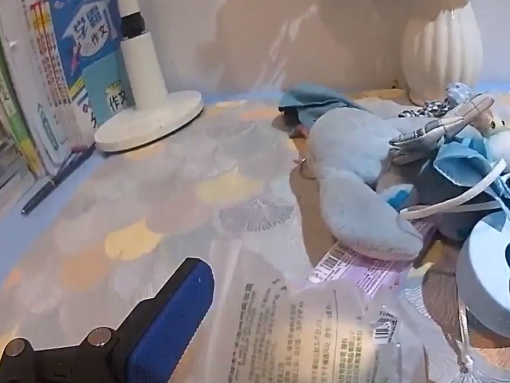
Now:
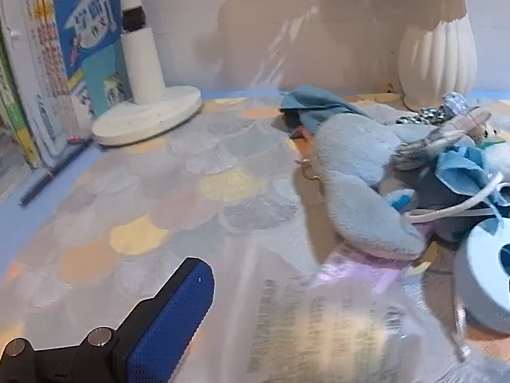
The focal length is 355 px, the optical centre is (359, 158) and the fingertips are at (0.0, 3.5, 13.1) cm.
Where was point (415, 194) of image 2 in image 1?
[414, 189]
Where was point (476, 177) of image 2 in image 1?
[478, 166]
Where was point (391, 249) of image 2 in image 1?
[386, 249]
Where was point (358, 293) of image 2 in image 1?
[345, 299]
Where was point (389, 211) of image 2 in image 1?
[384, 208]
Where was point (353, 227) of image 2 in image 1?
[345, 227]
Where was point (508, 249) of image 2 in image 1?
out of view
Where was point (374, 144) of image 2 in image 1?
[371, 138]
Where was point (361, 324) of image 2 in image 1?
[346, 333]
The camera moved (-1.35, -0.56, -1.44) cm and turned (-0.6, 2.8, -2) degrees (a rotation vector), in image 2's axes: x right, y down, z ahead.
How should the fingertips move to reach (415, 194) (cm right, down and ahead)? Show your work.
In image 1: (414, 189)
Lens distortion: small
Without the rotation = (414, 189) rotated by (0.6, -2.8, 2) degrees = (395, 187)
Shift in x = 395 - 415 = -20 px
Pixels from centre = 395 - 359 = 36 px
Depth = (focal length * move right - pixels from centre * move ahead) / shift = (355 * (-1.35) - 36 * (-1.44)) / (-20) = (-479.25 - (-51.84)) / (-20) = -427.41 / (-20) = 21.4 cm
Right of the camera = (x - centre x) * depth / focal length = (415 - 359) * 21.4 / 355 = 3.4 cm
Down from the camera = (y - centre y) * depth / focal length = (194 - 158) * 21.4 / 355 = 2.2 cm
From the fingertips = (right, down, depth) - fingertips = (3.4, 2.2, 21.4) - (0.0, 3.5, 13.1) = (3.4, -1.3, 8.3) cm
Between the fingers? no
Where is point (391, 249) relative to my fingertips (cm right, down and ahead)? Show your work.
In image 1: (386, 249)
Lens distortion: small
Without the rotation = (386, 249) rotated by (0.6, -2.8, 2) degrees = (365, 245)
Shift in x = 365 - 391 = -26 px
Pixels from centre = 365 - 359 = 6 px
Depth = (focal length * move right - pixels from centre * move ahead) / shift = (355 * (-1.35) - 6 * (-1.44)) / (-26) = (-479.25 - (-8.64)) / (-26) = -470.61 / (-26) = 18.1 cm
Right of the camera = (x - centre x) * depth / focal length = (391 - 359) * 18.1 / 355 = 1.6 cm
Down from the camera = (y - centre y) * depth / focal length = (249 - 158) * 18.1 / 355 = 4.6 cm
From the fingertips = (right, down, depth) - fingertips = (1.6, 4.6, 18.1) - (0.0, 3.5, 13.1) = (1.6, 1.1, 5.0) cm
Between the fingers? no
